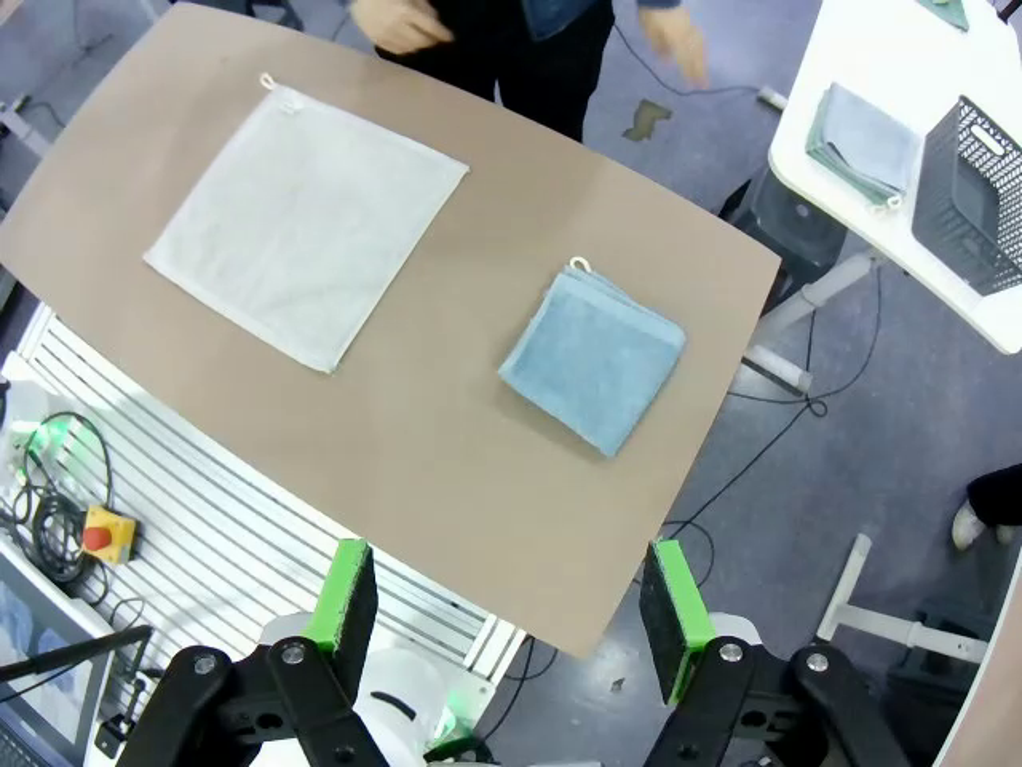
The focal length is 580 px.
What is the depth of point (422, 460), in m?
0.680
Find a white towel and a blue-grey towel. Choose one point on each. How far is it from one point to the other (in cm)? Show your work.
White towel: at (293, 235), depth ≈ 72.4 cm
Blue-grey towel: at (594, 355), depth ≈ 68.9 cm
Gap in the image plane ≈ 42.9 cm
Depth gap = 72.4 - 68.9 = 3.5 cm
Distance = √(gap in the image plane² + depth gap²) = √(42.9² + 3.5²) = 43.0 cm
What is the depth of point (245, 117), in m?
0.757
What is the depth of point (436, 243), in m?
0.727
